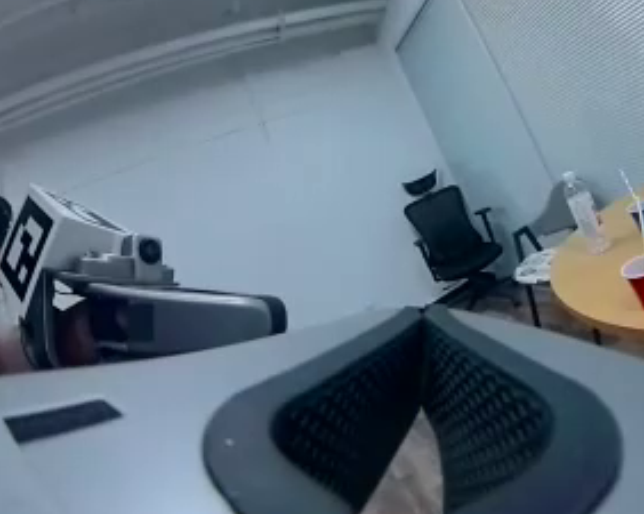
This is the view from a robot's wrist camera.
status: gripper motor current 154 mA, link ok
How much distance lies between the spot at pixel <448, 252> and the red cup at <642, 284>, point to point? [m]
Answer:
about 2.48 metres
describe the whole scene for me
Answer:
It's a tilted wide-angle view of a room with pale walls, with dark textured gripper fingers in the foreground. On the left is a grey device with a small camera and a black-and-white marker cube. On the right are a black mesh office chair, a grey chair and a round wooden table holding a clear bottle and a red cup.
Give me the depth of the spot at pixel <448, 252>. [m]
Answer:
about 2.83 metres
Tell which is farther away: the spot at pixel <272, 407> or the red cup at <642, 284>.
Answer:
the red cup at <642, 284>
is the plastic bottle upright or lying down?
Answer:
Upright
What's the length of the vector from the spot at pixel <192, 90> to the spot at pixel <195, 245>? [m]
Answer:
about 1.38 metres
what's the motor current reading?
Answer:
The gripper motor current is 154 mA.
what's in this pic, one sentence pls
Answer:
A gripper camera view of a room with a black office chair by the wall, a round wooden table with a bottle and a red cup, and another gripper-like device with a marker cube on the left.
